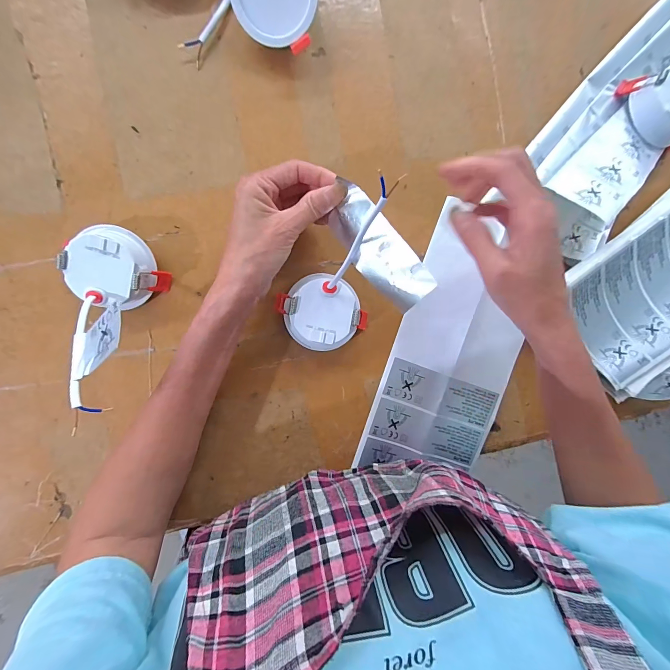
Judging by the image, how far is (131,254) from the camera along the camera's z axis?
27.9cm

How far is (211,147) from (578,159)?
13.73 inches

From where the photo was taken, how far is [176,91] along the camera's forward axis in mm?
305

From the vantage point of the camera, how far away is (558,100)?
350mm

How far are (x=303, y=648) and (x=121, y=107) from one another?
417 mm

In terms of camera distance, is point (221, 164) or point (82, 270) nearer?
point (82, 270)

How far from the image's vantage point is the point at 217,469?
331 mm

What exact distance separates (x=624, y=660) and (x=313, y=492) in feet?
0.572

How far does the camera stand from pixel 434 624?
17.7cm

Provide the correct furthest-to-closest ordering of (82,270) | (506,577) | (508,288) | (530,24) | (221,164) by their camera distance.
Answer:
(530,24) → (221,164) → (82,270) → (508,288) → (506,577)

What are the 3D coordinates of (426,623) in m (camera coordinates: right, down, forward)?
(0.048, 0.152, 0.178)

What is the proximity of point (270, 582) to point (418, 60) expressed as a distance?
1.458 feet

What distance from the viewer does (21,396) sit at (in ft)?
1.009

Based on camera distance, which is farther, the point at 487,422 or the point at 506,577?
the point at 487,422

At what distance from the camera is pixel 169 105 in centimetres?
30.5

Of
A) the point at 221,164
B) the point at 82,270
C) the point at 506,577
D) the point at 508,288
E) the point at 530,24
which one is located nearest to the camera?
the point at 506,577

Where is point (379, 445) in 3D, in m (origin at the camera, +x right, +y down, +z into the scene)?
(0.046, 0.112, 0.344)

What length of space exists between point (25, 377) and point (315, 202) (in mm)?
306

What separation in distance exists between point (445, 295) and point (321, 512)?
23.1cm

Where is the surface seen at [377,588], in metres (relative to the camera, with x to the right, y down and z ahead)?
(0.024, 0.143, 0.191)

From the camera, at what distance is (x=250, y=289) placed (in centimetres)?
25.9

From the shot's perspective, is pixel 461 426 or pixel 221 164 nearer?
pixel 221 164

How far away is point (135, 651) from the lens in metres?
0.192
